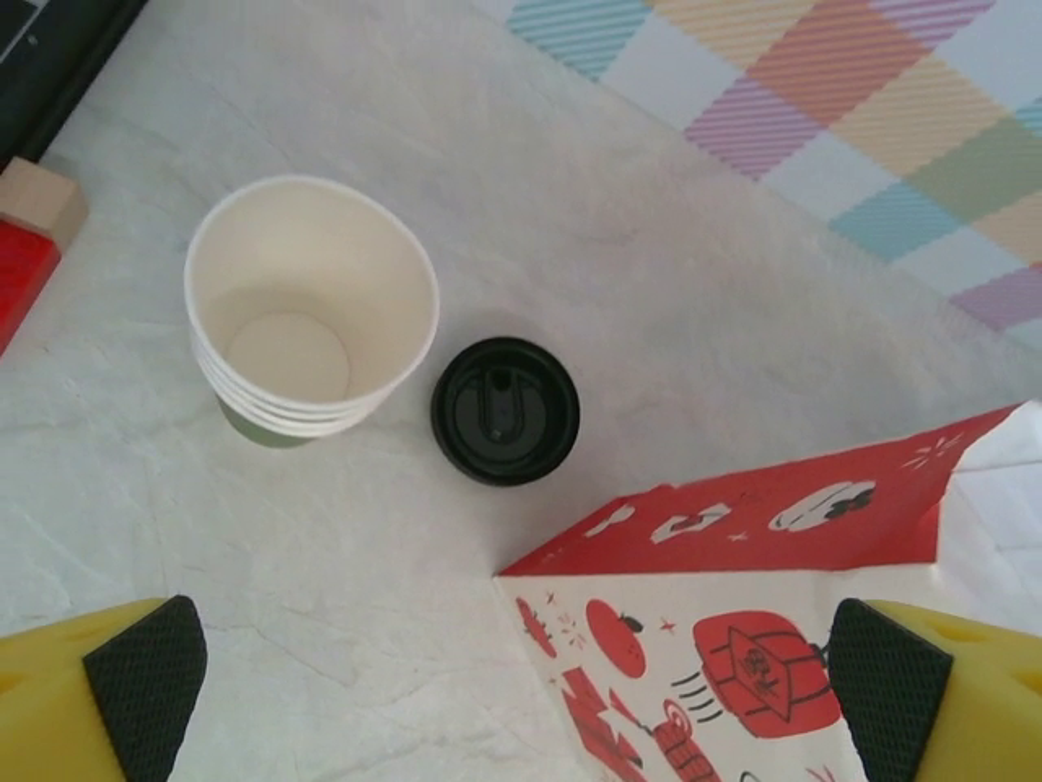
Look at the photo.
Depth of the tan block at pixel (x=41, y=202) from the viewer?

12.2 inches.

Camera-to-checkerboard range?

19.5 inches.

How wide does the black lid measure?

3.6 inches.

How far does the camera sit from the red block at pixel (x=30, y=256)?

12.3 inches.

